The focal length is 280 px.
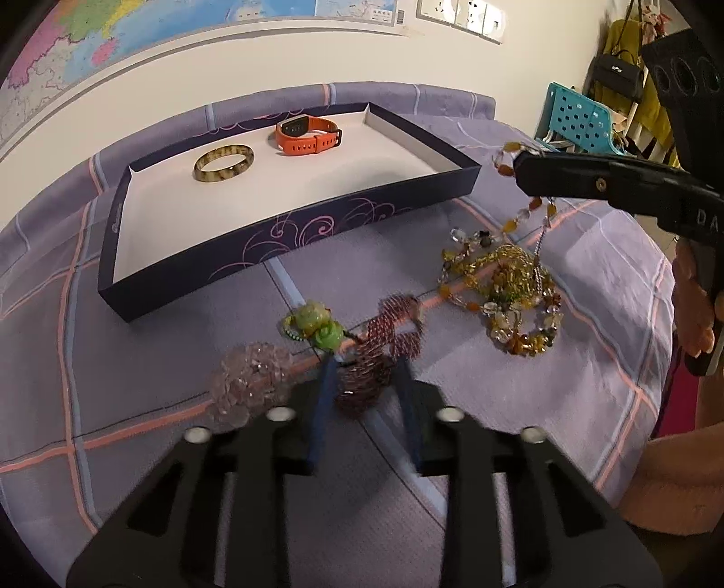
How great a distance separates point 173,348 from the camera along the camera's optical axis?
121 mm

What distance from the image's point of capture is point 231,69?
238 millimetres

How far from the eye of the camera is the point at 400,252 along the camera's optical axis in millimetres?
179

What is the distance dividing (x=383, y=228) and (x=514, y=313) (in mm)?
105

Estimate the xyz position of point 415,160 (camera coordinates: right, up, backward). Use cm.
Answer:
(5.4, 13.7, -26.3)

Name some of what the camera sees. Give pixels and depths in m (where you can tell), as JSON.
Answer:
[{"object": "clear pink bead bracelet", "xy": [248, 385]}, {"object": "orange watch", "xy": [308, 135]}, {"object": "green charm", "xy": [316, 326], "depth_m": 0.131}, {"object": "amber bead necklace", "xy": [502, 290]}, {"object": "brown bangle", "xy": [223, 162]}, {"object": "turquoise chair", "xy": [579, 118]}]

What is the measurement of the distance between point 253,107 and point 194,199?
18.3 cm

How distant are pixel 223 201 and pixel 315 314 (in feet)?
0.442

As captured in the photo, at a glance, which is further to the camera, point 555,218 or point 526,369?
point 555,218

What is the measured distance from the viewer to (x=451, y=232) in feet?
0.648

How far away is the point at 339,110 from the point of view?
11.22 inches

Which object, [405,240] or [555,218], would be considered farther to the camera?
[555,218]

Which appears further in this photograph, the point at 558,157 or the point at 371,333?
the point at 371,333

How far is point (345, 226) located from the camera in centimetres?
18.1

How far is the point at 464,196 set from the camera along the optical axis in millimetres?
232

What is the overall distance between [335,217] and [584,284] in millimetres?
208

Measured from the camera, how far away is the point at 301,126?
265 millimetres

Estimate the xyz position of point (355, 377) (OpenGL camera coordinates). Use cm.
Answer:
(-0.4, -3.9, -12.3)
